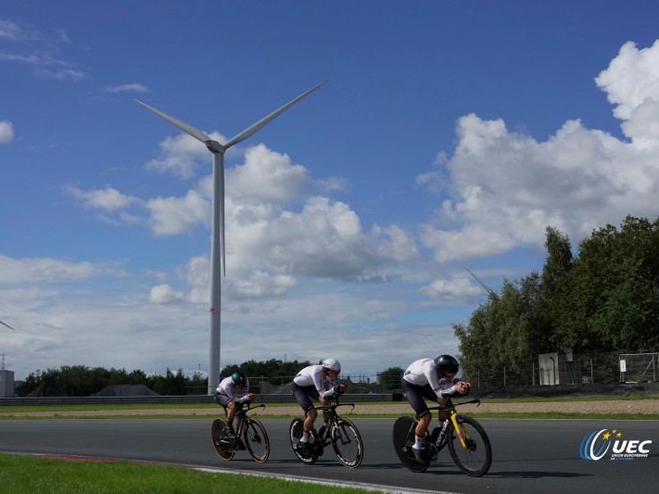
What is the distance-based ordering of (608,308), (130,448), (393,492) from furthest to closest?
(608,308) → (130,448) → (393,492)

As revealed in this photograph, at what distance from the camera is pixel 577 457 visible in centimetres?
1299

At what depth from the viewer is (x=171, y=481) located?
35.7 feet

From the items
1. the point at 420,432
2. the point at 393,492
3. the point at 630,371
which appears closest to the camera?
the point at 393,492

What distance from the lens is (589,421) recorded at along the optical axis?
2108cm

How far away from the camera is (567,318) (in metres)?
62.1

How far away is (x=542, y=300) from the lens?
239 feet

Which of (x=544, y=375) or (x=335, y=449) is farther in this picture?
(x=544, y=375)

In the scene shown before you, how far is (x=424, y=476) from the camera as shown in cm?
1167

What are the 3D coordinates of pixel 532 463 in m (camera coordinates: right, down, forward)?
(3.11, 3.33, 12.45)

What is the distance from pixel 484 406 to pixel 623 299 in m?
25.1

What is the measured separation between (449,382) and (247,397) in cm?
463

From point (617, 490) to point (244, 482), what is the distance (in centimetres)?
481

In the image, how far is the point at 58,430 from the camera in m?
25.8

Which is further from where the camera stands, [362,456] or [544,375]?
[544,375]

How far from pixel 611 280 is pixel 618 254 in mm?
1932

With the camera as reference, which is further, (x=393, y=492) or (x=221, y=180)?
(x=221, y=180)

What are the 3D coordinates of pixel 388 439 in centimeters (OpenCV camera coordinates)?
(131, 427, 1789)

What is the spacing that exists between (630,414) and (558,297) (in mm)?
48326

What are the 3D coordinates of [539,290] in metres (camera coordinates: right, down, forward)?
(19.54, 4.05, 75.36)

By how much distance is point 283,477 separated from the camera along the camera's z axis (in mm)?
11982

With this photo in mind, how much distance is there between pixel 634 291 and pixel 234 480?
46902 millimetres

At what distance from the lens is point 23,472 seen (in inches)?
488
